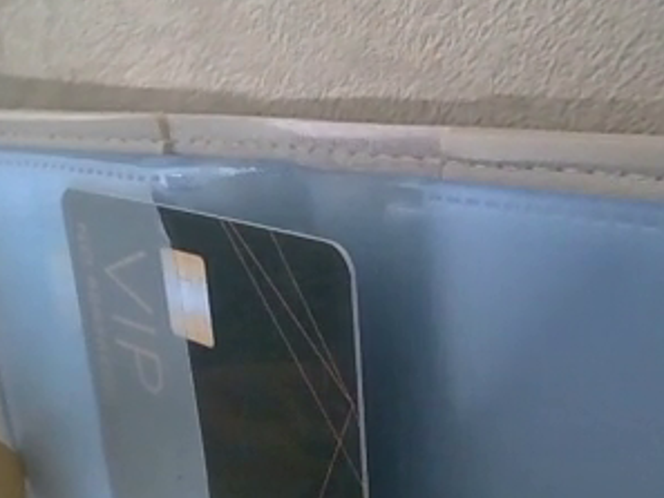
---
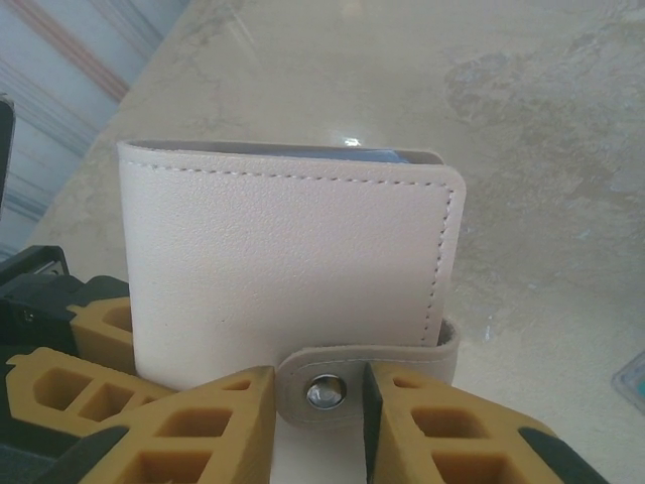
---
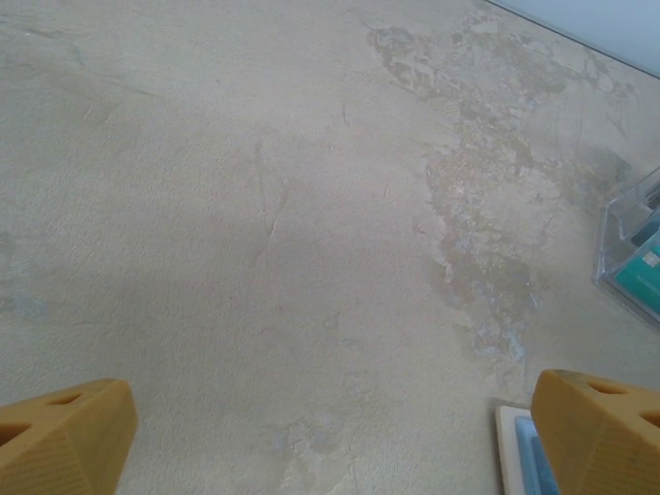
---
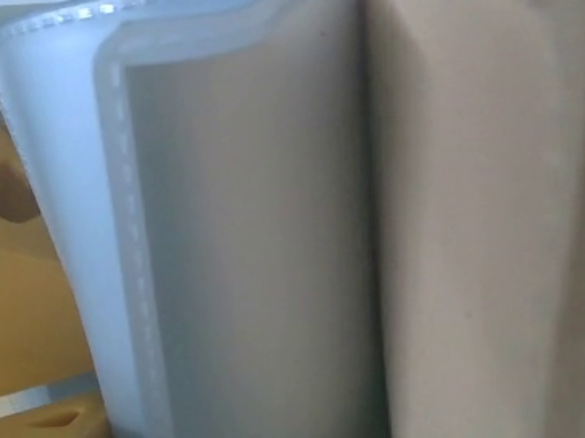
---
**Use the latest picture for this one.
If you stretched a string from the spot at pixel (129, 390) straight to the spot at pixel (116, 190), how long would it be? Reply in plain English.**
The real-world distance between the spot at pixel (129, 390) and the spot at pixel (116, 190) is approximately 2.4 centimeters.

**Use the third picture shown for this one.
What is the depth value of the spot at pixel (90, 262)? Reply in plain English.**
The spot at pixel (90, 262) lies at roughly 18.0 centimeters from the camera.

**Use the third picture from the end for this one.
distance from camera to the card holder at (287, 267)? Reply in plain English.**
The z-distance from the camera to the card holder at (287, 267) is 8.4 centimeters.

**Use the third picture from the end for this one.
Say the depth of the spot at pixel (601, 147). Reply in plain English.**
From where the picture was taken, the spot at pixel (601, 147) is about 30.2 centimeters away.

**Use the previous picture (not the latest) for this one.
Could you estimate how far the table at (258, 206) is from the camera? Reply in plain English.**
The table at (258, 206) has a depth from the camera of 22.6 centimeters.

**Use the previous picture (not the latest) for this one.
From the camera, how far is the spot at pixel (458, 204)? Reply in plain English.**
From the lens, the spot at pixel (458, 204) is about 28.8 centimeters away.

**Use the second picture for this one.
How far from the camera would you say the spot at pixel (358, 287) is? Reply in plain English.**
The depth at the spot at pixel (358, 287) is 8.4 centimeters.

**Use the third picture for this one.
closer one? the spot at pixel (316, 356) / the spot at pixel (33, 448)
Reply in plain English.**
Of the spot at pixel (316, 356) and the spot at pixel (33, 448), the shallower in depth is the spot at pixel (33, 448).

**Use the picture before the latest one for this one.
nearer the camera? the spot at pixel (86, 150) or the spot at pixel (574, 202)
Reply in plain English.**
Checking the spot at pixel (86, 150) against the spot at pixel (574, 202), the one with less depth is the spot at pixel (86, 150).

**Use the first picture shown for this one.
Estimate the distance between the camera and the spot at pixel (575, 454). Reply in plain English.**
Seen from the camera, the spot at pixel (575, 454) lies at a depth of 8.3 centimeters.

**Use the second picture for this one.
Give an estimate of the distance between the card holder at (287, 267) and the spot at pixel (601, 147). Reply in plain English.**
Straight-line distance, the card holder at (287, 267) to the spot at pixel (601, 147): 32.1 centimeters.

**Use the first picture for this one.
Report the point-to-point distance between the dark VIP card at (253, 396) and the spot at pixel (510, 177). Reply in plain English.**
The distance separating the dark VIP card at (253, 396) and the spot at pixel (510, 177) is roughly 4.0 centimeters.

